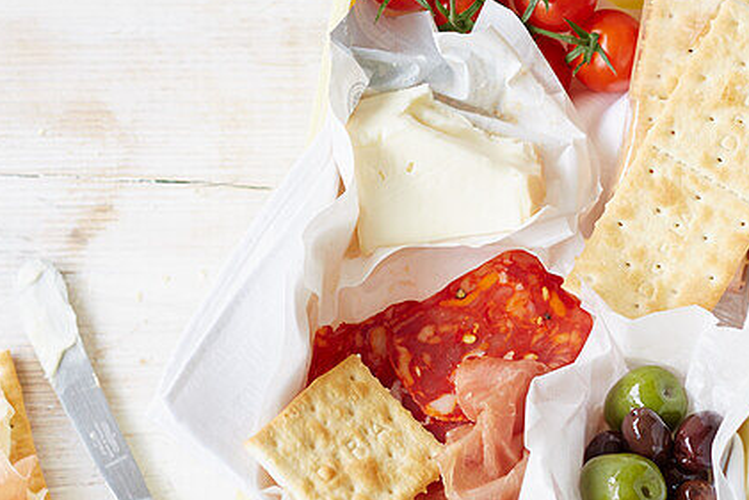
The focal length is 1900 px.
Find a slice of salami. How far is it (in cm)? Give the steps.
Pixel: (461, 333)
Edge pixels: (308, 378), (577, 301)
Size in the image = sqrt((577 - 308)^2 + (378 - 301)^2) = 280 px
Actual size ≈ 8.3 cm
Depth = focal length * actual size / size in the image = 1900 * 8.3 / 280 = 56.3 cm
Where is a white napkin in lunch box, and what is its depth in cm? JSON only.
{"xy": [342, 287], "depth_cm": 55.8}
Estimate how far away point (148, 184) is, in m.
0.632
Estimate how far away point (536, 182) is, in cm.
54.5
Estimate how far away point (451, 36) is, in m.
0.560
